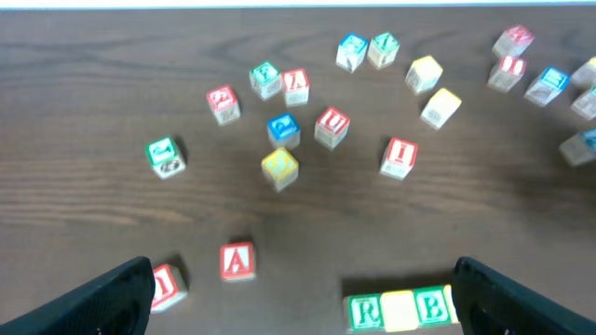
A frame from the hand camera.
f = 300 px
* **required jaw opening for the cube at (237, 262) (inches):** 1.2
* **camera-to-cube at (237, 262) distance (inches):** 11.2
